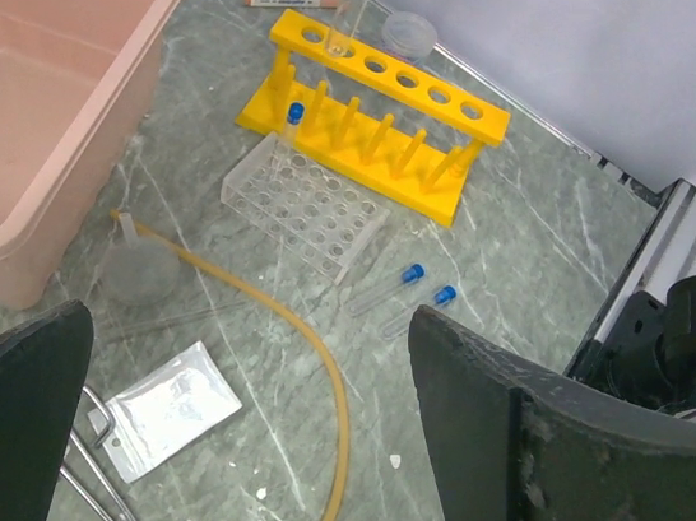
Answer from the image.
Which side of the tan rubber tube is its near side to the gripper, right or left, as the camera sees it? right
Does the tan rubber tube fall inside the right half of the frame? no
